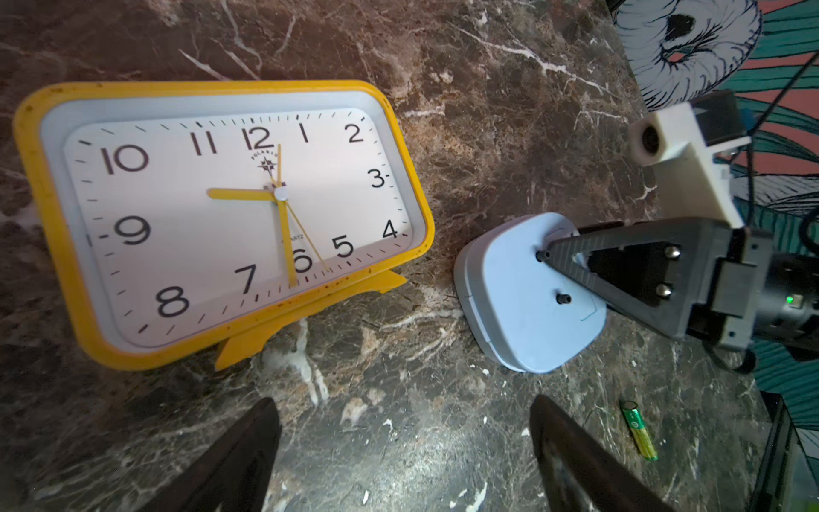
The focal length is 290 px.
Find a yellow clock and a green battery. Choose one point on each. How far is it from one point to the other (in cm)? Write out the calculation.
Yellow clock: pixel (221, 221), depth ≈ 12.3 cm
Green battery: pixel (638, 429), depth ≈ 26.9 cm
Gap in the image plane ≈ 34.4 cm
Depth gap = 26.9 - 12.3 = 14.6 cm
Straight-line distance = √(gap in the image plane² + depth gap²) = √(34.4² + 14.6²) = 37.4 cm
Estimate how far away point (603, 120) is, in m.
0.398
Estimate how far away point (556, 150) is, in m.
0.322
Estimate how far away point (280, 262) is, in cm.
13.1
